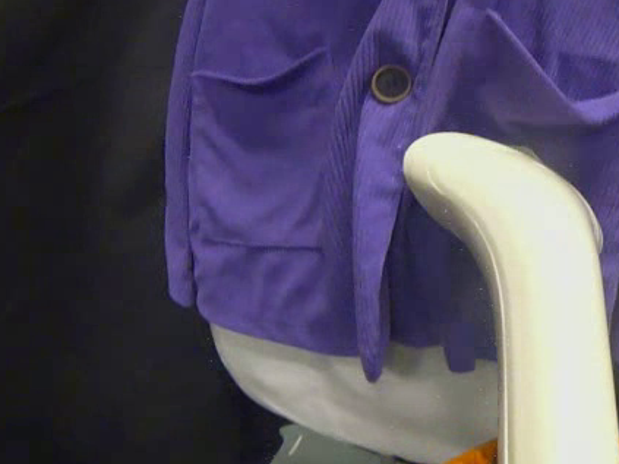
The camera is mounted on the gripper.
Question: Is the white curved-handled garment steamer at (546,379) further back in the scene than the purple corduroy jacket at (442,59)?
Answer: no

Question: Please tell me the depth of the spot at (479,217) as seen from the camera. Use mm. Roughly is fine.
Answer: The distance from the camera to the spot at (479,217) is 141 mm.

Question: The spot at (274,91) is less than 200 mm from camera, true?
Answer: no

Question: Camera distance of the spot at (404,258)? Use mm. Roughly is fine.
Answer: Looking through the camera, the spot at (404,258) is about 265 mm away.

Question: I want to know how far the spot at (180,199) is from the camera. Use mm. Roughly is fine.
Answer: The distance between the lens and the spot at (180,199) is 384 mm.

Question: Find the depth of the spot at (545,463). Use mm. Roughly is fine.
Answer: The picture puts the spot at (545,463) at a depth of 88 mm.

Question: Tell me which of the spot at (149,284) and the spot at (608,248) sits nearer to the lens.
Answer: Of the spot at (149,284) and the spot at (608,248), the camera is closer to the spot at (608,248).

